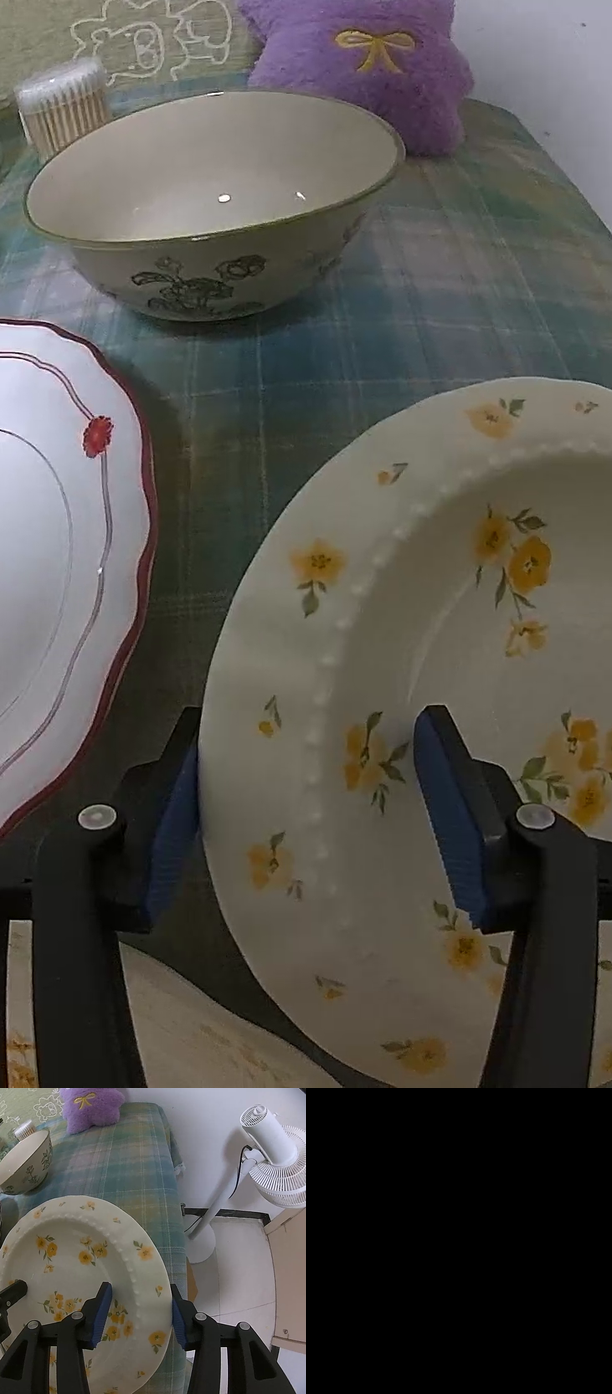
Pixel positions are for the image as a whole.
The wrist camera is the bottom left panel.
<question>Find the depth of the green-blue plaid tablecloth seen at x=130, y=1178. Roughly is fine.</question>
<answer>0.18 metres</answer>
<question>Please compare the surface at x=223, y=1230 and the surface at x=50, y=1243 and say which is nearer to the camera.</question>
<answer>the surface at x=50, y=1243</answer>
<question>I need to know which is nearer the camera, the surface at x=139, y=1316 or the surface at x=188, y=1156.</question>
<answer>the surface at x=139, y=1316</answer>
